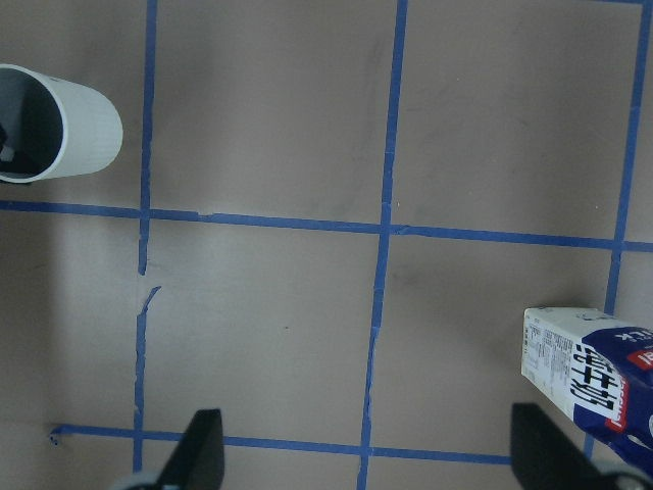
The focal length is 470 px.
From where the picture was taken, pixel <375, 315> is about 495 mm away.
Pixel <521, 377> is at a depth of 501 mm.
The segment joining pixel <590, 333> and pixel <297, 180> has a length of 296 mm.
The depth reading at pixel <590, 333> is 386 mm.
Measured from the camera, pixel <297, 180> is 479 mm away.
